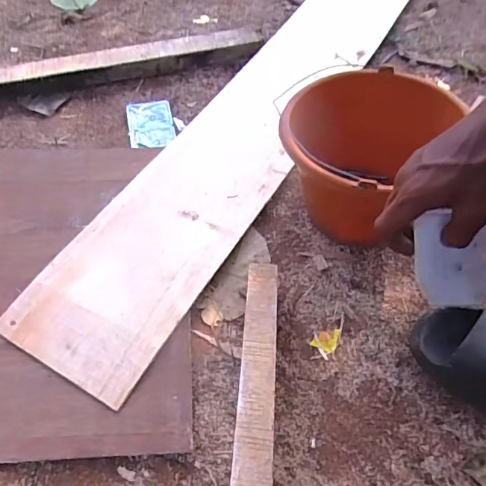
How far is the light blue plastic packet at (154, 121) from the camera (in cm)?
88.1
